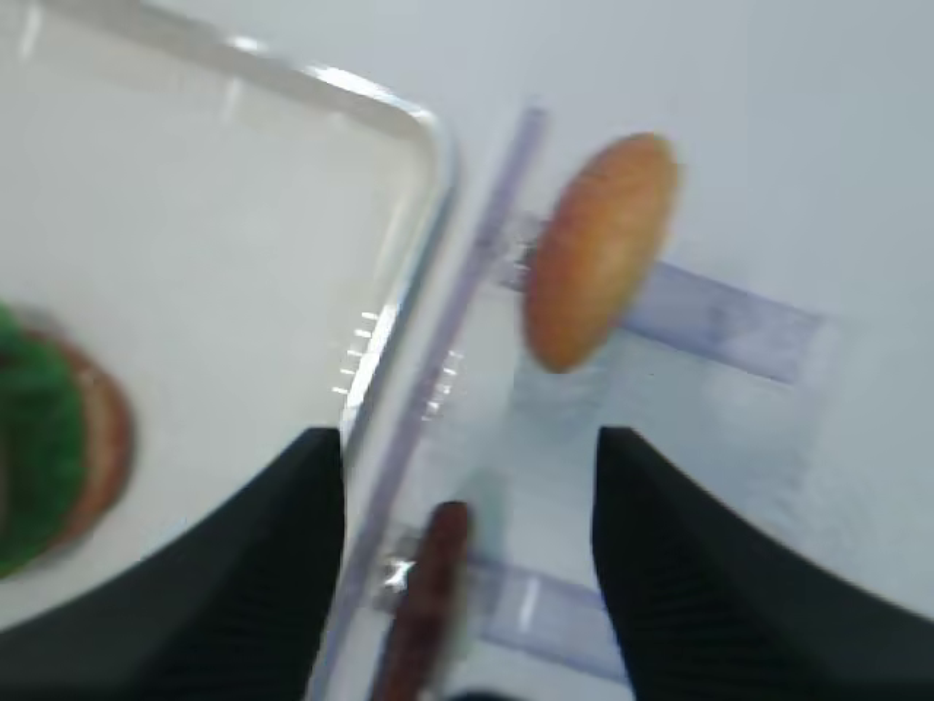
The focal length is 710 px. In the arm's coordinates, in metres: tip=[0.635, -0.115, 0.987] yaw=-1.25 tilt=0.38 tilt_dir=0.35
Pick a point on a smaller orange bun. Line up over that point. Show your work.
Smaller orange bun: at (601, 241)
Spot straight below the gripper: (470, 384)
Offset right in the picture ≈ 0.042 m
Offset up in the picture ≈ 0.053 m
Picture right, in the arm's axes = (cos(yaw), sin(yaw)) = (cos(-1.25), sin(-1.25)) = (0.315, -0.949)
Picture up, in the arm's axes = (-sin(yaw), cos(yaw)) = (0.949, 0.315)
Move = offset right × picture right + offset up × picture up = 0.042 × (0.315, -0.949) + 0.053 × (0.949, 0.315) = (0.064, -0.023) m
Goal = tip + move = (0.635, -0.115) + (0.064, -0.023) = (0.699, -0.138) m
Distance to move = √(0.064² + (-0.023)²) = 0.068 m
Lined up to begin with (within 0.02 m)? 0.068 ≥ 0.02, so no
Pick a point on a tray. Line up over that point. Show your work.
Tray: at (222, 211)
Spot straight below the gripper: (470, 384)
Offset right in the picture ≈ -0.110 m
Offset up in the picture ≈ 0.075 m
Picture right, in the arm's axes = (cos(yaw), sin(yaw)) = (cos(-1.25), sin(-1.25)) = (0.315, -0.949)
Picture up, in the arm's axes = (-sin(yaw), cos(yaw)) = (0.949, 0.315)
Move = offset right × picture right + offset up × picture up = -0.110 × (0.315, -0.949) + 0.075 × (0.949, 0.315) = (0.037, 0.128) m
Goal = tip + move = (0.635, -0.115) + (0.037, 0.128) = (0.672, 0.013) m
Distance to move = √(0.037² + 0.128²) = 0.133 m
Lined up to begin with (within 0.02 m)? 0.133 ≥ 0.02, so no
